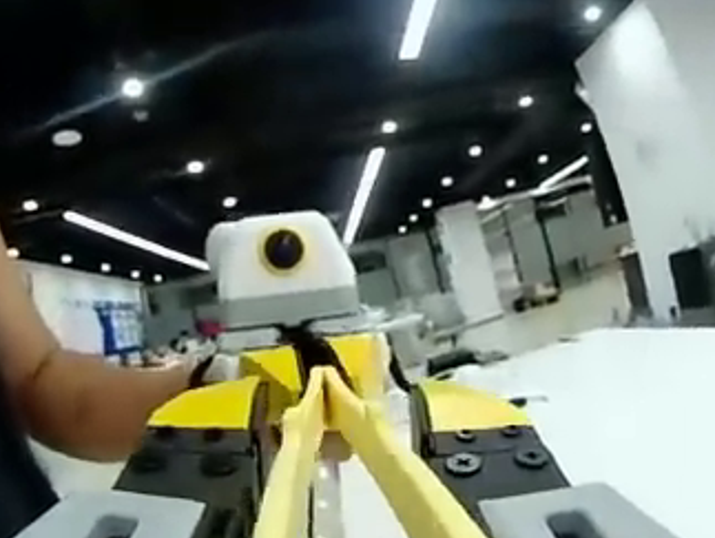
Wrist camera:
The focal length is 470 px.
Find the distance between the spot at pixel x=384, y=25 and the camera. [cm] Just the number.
267
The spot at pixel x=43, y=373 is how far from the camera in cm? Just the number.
33
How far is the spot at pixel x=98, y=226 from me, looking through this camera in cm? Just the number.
445
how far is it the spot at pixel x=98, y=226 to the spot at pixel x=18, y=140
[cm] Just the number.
158
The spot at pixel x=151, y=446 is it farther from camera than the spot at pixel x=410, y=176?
no
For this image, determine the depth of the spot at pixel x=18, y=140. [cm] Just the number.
297
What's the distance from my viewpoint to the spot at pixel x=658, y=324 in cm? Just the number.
291
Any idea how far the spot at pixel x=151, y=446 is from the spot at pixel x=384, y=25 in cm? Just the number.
303
